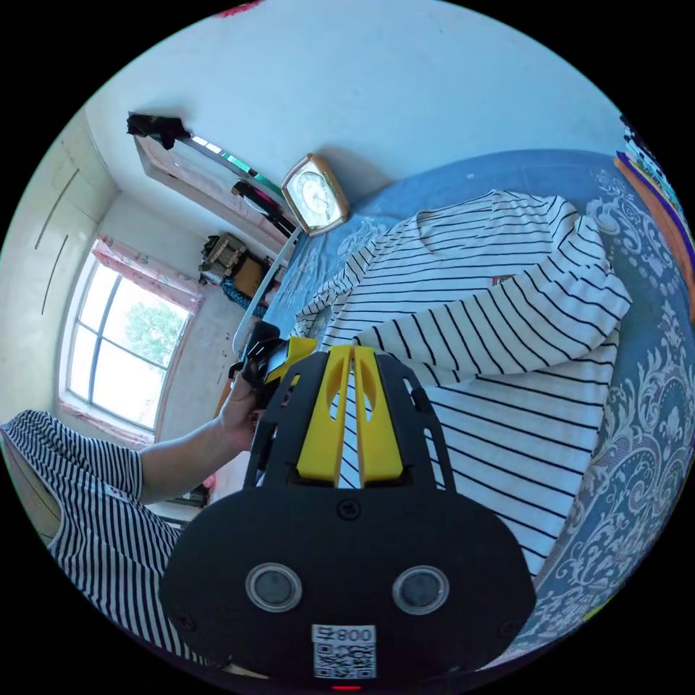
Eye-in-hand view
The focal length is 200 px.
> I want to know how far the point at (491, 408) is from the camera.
Around 30.4 cm.
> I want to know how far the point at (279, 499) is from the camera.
Around 4.6 cm.
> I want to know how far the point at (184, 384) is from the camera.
Around 323.9 cm.
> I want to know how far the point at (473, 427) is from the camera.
Around 31.4 cm.
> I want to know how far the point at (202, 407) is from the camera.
Around 348.9 cm.
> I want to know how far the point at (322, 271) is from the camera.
Around 102.3 cm.
